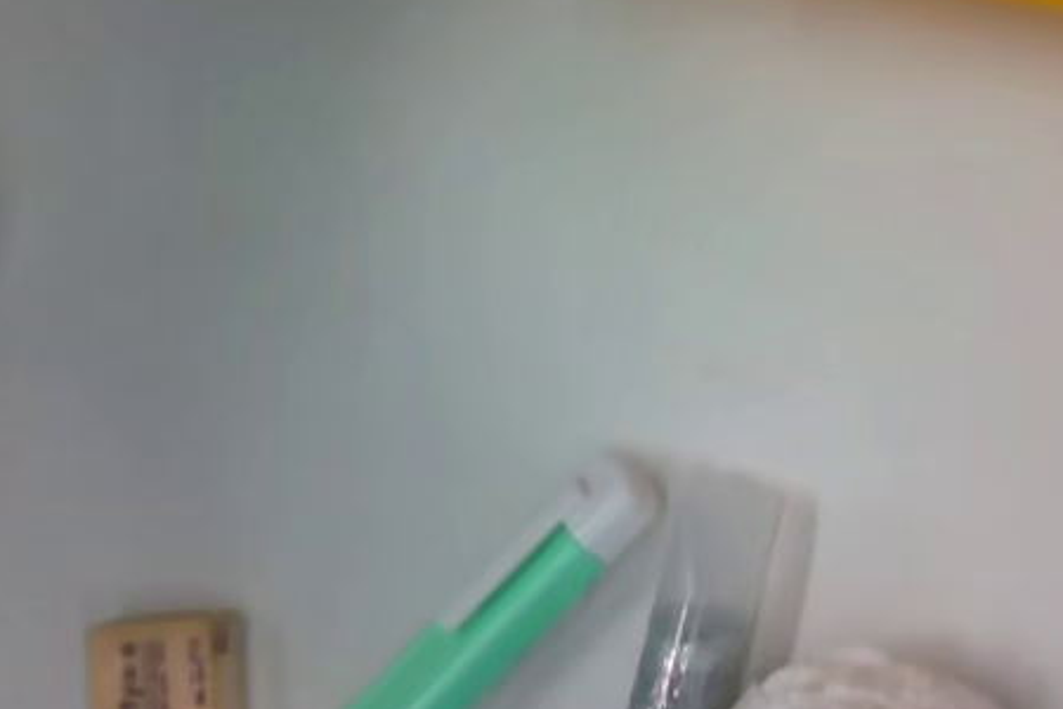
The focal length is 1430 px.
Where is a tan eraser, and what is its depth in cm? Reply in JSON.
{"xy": [171, 684], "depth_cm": 22.1}
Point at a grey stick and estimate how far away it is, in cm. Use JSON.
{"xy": [698, 627], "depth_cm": 21.3}
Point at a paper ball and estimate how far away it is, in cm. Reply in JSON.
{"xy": [856, 707], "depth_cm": 18.7}
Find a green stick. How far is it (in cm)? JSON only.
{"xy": [499, 613], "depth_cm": 21.2}
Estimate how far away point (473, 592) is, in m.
0.215
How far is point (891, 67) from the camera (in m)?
0.223
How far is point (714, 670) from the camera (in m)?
0.210
